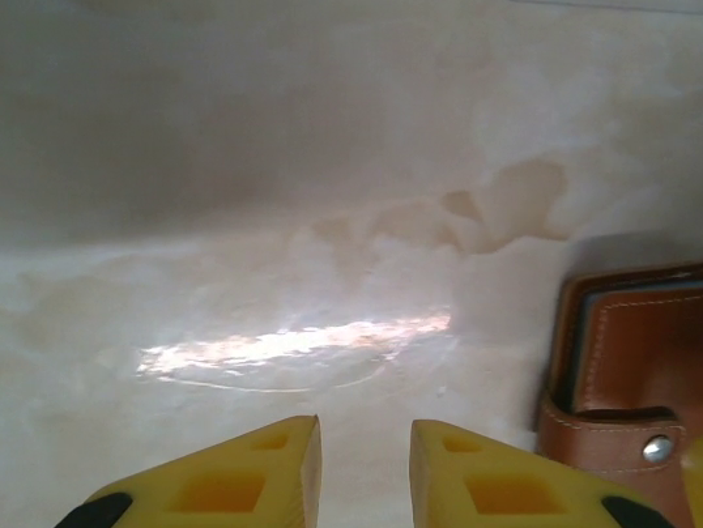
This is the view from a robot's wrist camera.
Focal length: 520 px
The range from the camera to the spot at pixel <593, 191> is 153 mm.
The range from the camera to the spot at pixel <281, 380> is 149 mm.
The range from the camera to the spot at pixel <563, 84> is 138 mm.
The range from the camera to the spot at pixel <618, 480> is 169 mm.
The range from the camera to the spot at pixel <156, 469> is 73 mm.
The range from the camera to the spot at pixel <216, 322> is 137 mm.
